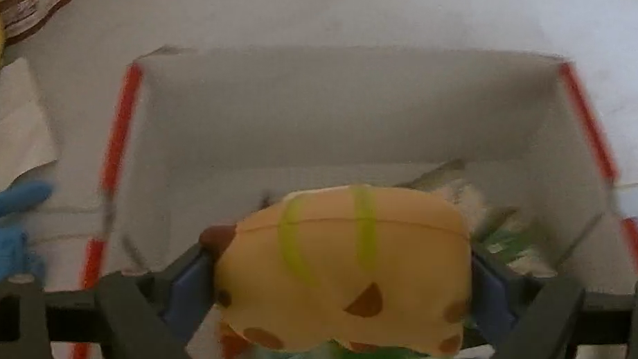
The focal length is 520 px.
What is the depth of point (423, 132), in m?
0.360
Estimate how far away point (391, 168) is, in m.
0.381
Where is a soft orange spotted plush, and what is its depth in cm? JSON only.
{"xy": [344, 269], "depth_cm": 12.1}
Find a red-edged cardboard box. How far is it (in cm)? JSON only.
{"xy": [583, 100], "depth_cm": 29.8}
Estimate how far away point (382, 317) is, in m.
0.120
